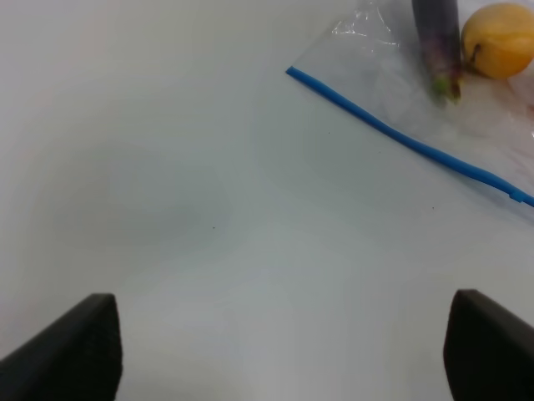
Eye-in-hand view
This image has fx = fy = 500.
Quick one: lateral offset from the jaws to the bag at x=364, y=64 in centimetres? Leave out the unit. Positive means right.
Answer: 7.9
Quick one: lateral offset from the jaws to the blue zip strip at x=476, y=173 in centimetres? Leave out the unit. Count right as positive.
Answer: 14.8
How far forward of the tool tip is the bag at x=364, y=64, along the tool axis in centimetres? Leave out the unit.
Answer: 35.0
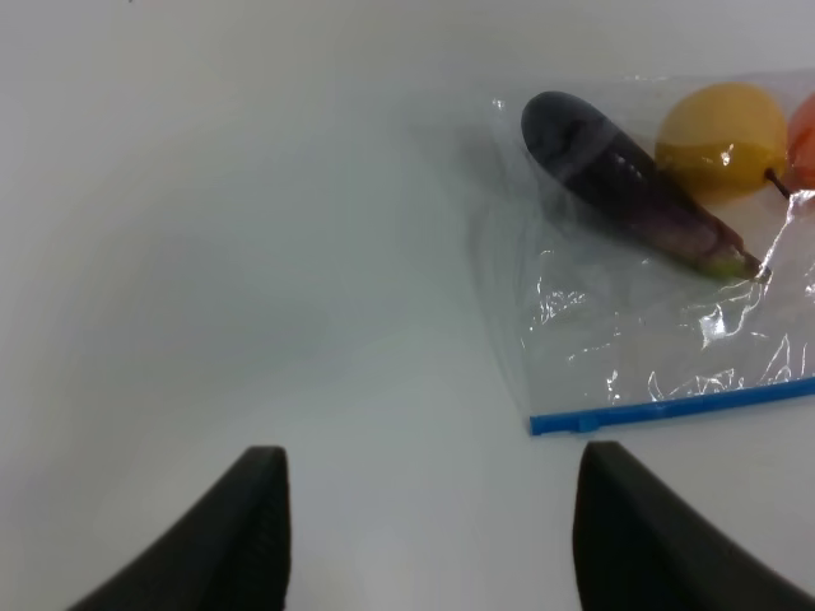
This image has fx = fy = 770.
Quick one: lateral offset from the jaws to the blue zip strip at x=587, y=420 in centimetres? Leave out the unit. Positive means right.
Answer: 7.5
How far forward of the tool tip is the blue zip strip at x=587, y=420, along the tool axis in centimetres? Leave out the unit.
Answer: 19.5
